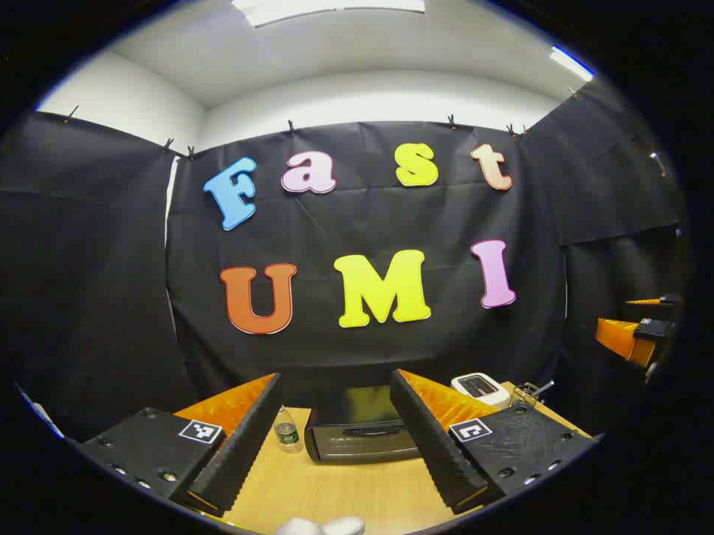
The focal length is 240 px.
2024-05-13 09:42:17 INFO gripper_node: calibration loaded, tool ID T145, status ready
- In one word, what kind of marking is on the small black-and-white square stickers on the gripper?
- Fiducial
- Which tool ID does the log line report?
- The log line reports tool ID T145.
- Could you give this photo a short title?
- Colourful Fast UMI letters above a table
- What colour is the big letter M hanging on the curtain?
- The letter M is yellow.
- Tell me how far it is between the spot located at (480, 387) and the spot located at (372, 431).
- The distance is about 34 cm.
